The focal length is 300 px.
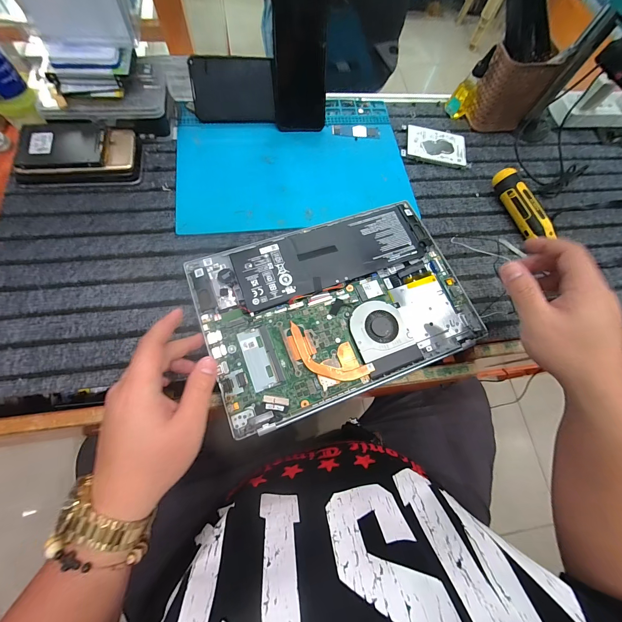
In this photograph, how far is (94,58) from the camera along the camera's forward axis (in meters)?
0.369

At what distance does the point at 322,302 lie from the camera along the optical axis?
369 millimetres

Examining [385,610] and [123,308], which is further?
[123,308]

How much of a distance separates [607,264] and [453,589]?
0.489 m

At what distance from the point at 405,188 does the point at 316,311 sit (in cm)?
24.8

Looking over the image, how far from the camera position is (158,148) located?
43.8cm

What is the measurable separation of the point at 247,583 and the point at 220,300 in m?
0.268

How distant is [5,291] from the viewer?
348mm

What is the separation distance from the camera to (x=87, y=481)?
0.783 ft

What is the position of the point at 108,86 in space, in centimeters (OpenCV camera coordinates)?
(-25.9, -28.8, 38.2)

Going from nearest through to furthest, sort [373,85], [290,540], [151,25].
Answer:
[290,540]
[151,25]
[373,85]

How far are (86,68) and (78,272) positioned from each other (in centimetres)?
25.4

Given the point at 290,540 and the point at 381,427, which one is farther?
the point at 381,427

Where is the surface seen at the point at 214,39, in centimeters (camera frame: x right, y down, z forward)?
(-37.3, -105.3, 115.5)

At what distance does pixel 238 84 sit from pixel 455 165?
35.8 centimetres

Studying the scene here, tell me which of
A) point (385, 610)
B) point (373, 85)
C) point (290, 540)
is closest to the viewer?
point (385, 610)

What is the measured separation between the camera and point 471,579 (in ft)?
0.786

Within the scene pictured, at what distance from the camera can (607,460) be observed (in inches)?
10.16

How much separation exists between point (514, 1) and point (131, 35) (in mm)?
479

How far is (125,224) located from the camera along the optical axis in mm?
393

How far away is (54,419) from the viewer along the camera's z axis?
0.314 metres

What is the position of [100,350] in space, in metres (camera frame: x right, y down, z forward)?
(-0.238, 0.044, 0.336)

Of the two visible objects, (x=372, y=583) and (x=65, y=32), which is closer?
(x=372, y=583)
